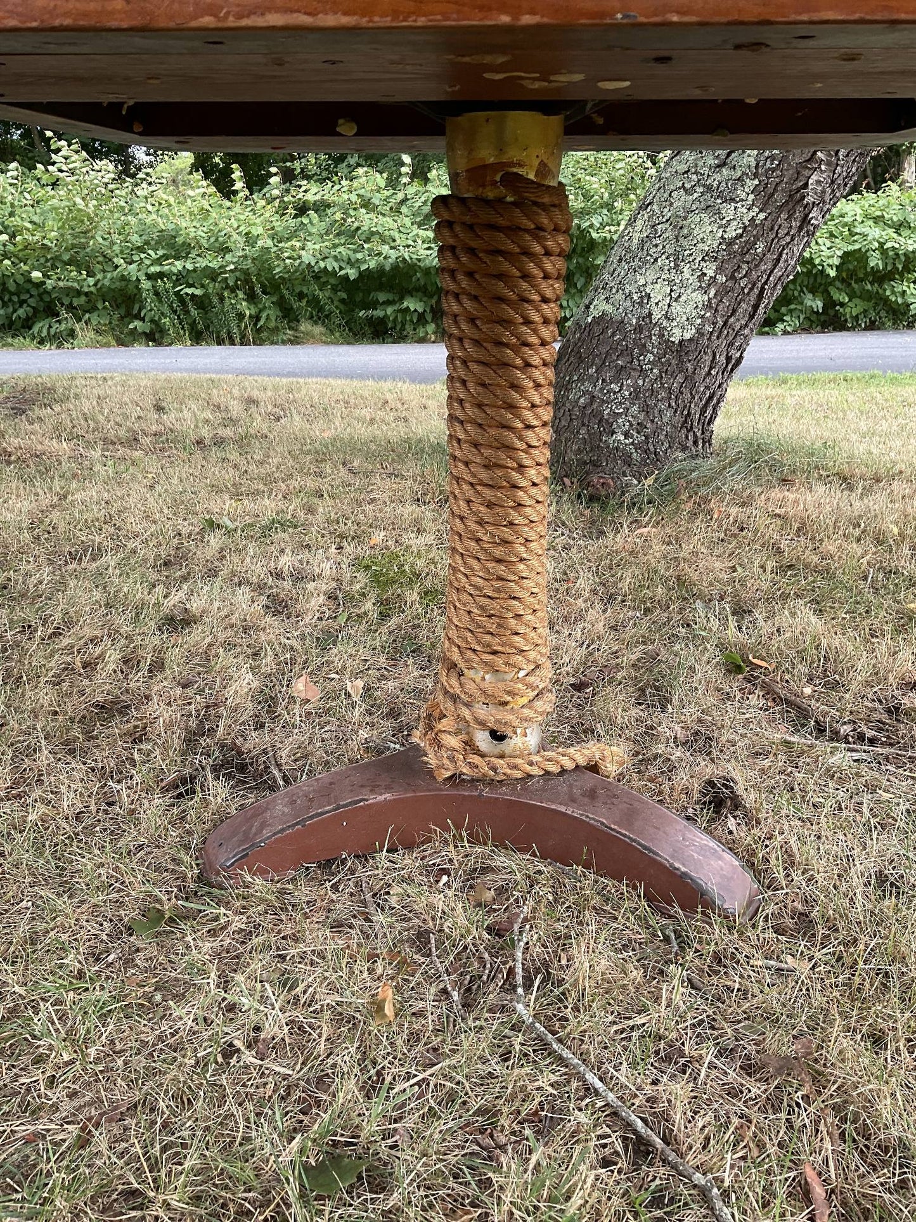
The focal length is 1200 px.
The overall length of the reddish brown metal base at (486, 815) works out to 0.472 m.
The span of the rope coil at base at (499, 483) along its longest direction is 0.529 m.
